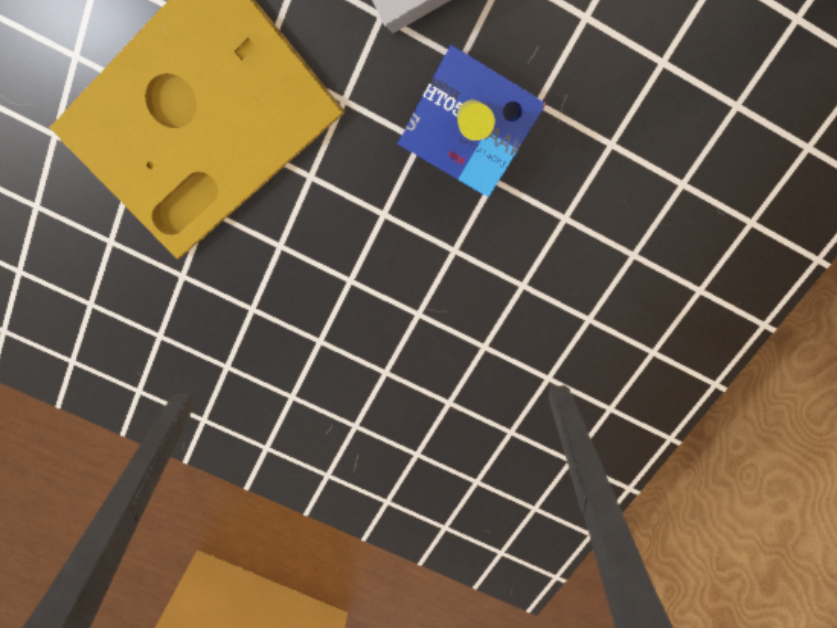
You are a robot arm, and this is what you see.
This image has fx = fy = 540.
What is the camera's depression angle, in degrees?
66°
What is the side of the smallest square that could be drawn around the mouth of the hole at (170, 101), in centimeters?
3.3 cm
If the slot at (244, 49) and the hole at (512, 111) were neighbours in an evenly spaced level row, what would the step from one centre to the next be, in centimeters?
16.7 cm
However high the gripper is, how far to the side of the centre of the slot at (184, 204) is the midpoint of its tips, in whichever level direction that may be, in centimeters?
15.8 cm
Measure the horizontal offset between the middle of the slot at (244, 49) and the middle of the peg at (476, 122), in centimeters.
14.4 cm
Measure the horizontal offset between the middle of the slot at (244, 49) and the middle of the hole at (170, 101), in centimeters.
6.0 cm
